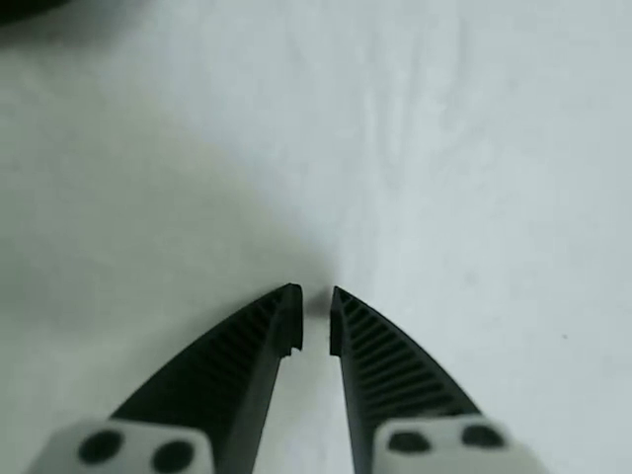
what is distance of the point at (278,453) to the camera
a: 500 mm
b: 259 mm
c: 964 mm
d: 134 mm
Answer: d: 134 mm
How far is the point at (559,453) to the point at (278,453)?
a: 92 mm
b: 64 mm
Answer: a: 92 mm
How far away does the point at (559,453) sit from the point where this was shot?
a: 148 mm
b: 67 mm
Answer: a: 148 mm
Where along the depth axis is the point at (126,355), counting from the camera?
a: 190 mm
b: 123 mm
Answer: b: 123 mm
